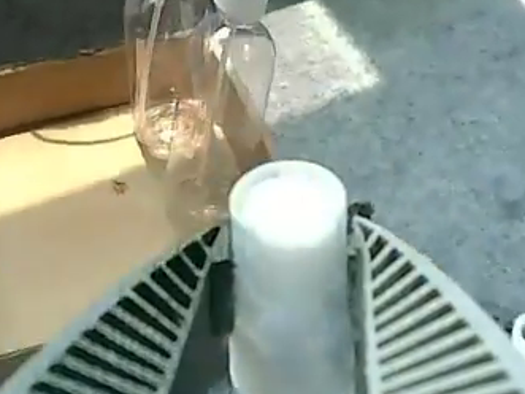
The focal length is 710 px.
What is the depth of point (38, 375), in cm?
9.3
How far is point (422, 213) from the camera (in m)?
0.373
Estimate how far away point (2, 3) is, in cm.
45.1
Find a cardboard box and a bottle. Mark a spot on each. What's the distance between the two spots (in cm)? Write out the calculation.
Cardboard box: pixel (43, 197), depth ~ 35.6 cm
Bottle: pixel (167, 7), depth ~ 32.3 cm
Gap across the image ~ 11.1 cm
Depth gap = 35.6 - 32.3 = 3.3 cm
Total distance = sqrt(gap across the image**2 + depth gap**2) = sqrt(11.1**2 + 3.3**2) = 11.6 cm
